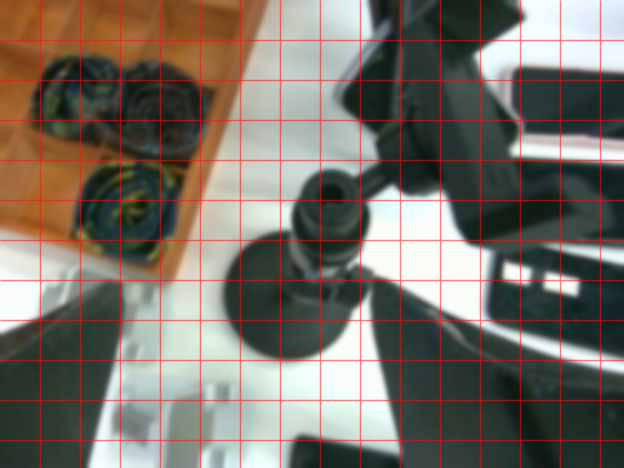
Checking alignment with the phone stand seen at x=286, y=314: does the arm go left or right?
right
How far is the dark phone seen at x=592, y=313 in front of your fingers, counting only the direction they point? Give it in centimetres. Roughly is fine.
9
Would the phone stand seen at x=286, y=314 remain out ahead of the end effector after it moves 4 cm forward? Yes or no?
Yes.
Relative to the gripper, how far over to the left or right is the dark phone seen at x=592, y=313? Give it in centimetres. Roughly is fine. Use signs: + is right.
28
